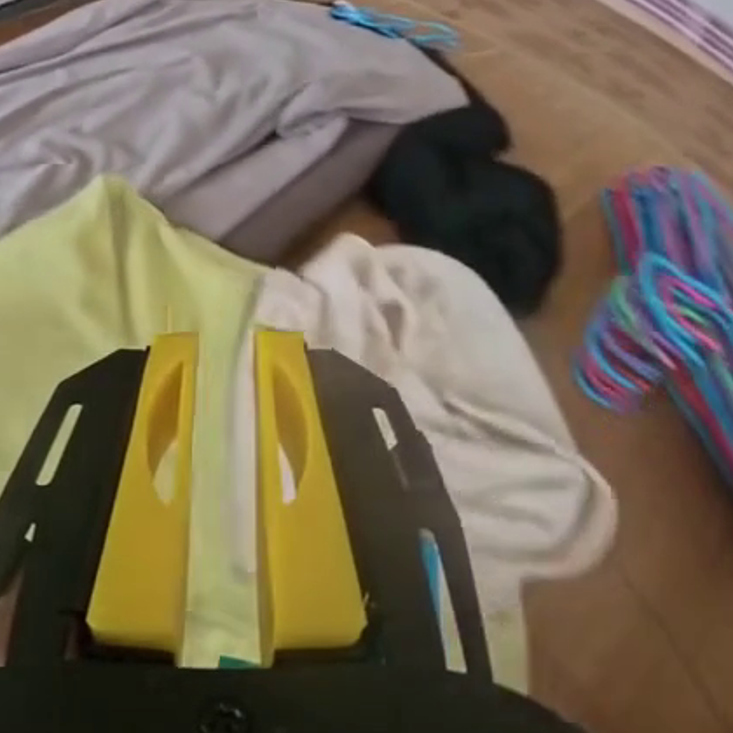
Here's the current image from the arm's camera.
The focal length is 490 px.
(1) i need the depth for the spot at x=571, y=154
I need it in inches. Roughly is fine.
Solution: 27 in.
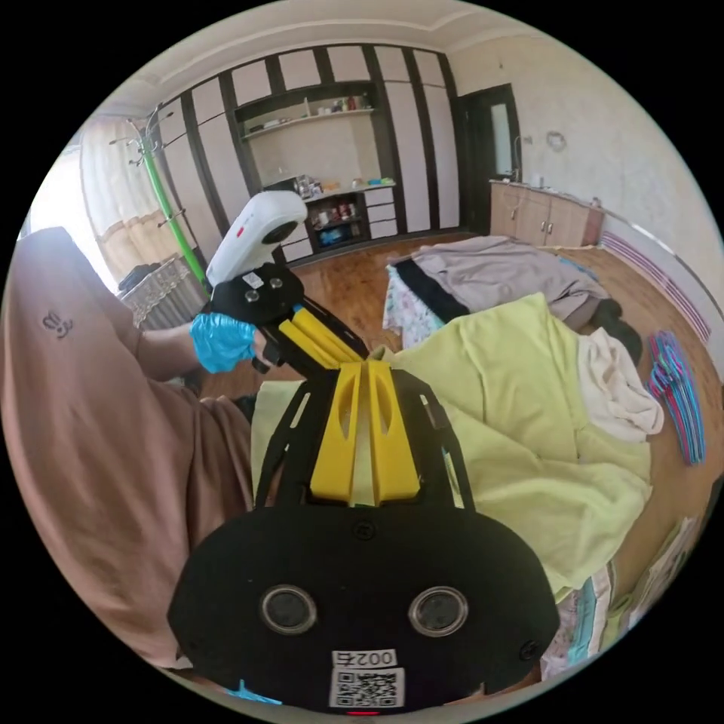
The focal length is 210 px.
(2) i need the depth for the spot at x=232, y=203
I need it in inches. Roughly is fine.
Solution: 69 in.
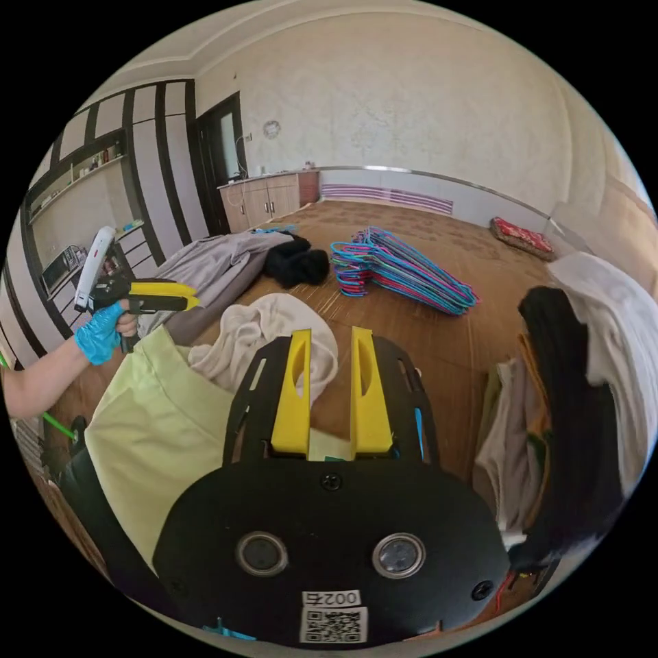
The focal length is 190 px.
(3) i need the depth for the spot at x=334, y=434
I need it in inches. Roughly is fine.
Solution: 10 in.
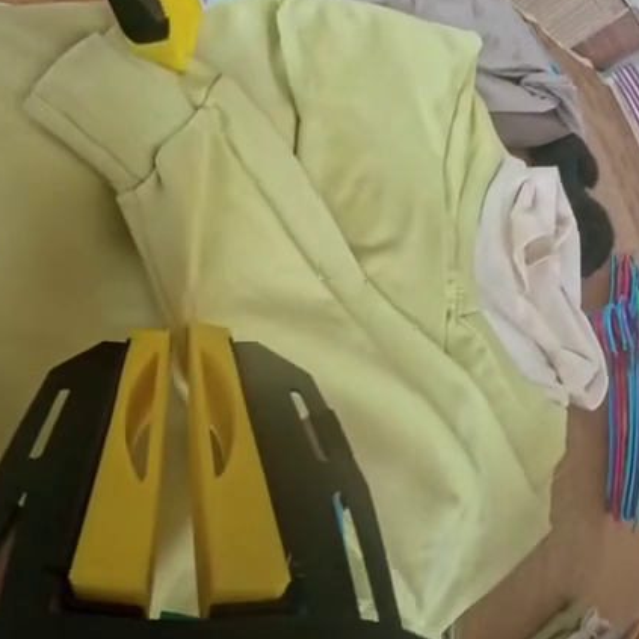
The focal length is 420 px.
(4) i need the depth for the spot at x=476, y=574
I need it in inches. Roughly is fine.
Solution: 13 in.
